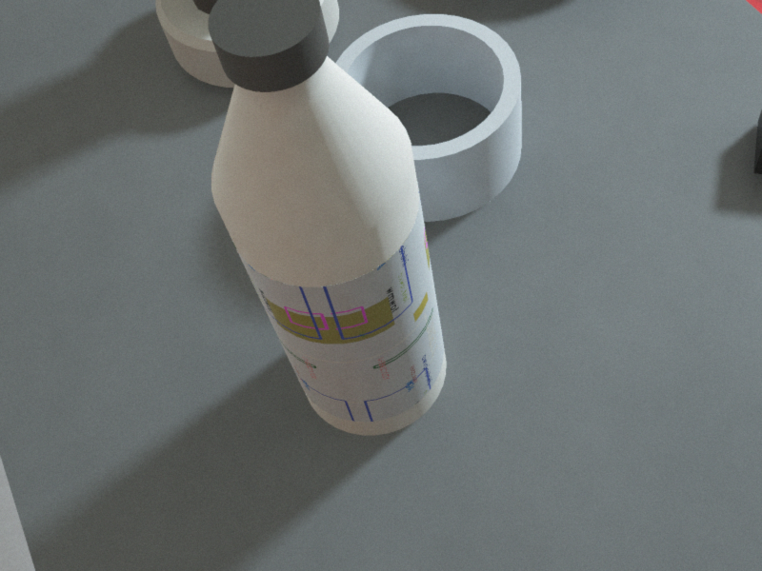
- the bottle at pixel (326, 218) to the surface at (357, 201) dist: 0.4 inches
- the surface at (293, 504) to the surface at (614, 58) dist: 11.2 inches
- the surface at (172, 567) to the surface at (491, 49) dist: 10.8 inches
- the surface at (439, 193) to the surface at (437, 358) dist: 3.5 inches
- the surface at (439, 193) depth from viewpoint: 17.3 inches
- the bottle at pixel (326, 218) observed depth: 10.9 inches
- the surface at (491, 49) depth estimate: 17.7 inches
